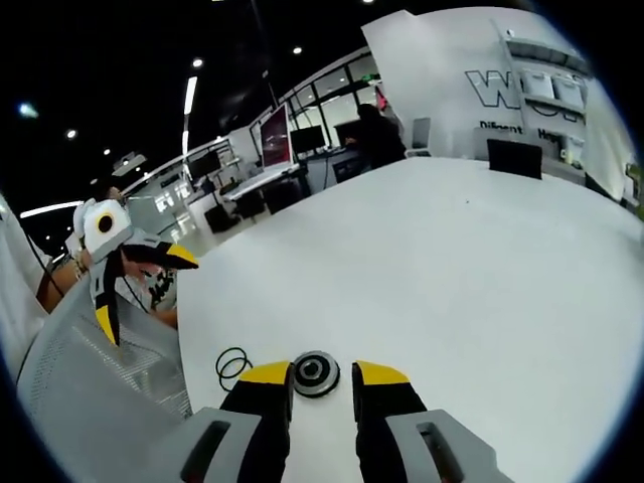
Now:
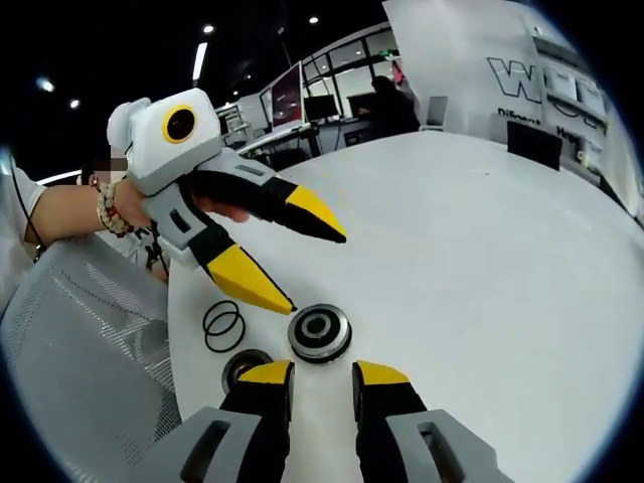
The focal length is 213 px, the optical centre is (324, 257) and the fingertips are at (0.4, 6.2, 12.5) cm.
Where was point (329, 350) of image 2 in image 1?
[323, 387]
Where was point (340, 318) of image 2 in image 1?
[330, 362]
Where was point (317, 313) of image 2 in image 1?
[311, 359]
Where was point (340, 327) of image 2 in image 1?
[330, 369]
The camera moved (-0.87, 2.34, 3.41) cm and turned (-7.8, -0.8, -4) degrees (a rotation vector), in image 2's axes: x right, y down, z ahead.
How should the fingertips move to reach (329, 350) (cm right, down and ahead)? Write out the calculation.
Same point in image 1: (323, 387)
Lens distortion: too large to triangulate
Depth by eye: about 12.1 cm
Right of the camera: about 0.3 cm
Down from the camera: about 5.7 cm
Offset = (right, down, depth) - fingertips = (0.3, 5.7, 12.1) - (0.4, 6.2, 12.5) = (-0.1, -0.5, -0.4) cm
Would closing now pinch that exact spot? yes
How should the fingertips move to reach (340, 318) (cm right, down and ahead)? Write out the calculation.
Same point in image 1: (330, 362)
Lens distortion: too large to triangulate
Depth by eye: about 13.7 cm
Right of the camera = (x - centre x) * depth / focal length = (340 - 324) * 13.7 / 213 = 1.0 cm
Down from the camera = (y - centre y) * depth / focal length = (318 - 257) * 13.7 / 213 = 3.9 cm
Offset = (right, down, depth) - fingertips = (1.0, 3.9, 13.7) - (0.4, 6.2, 12.5) = (0.6, -2.3, 1.2) cm
Would closing now pinch that exact spot? no
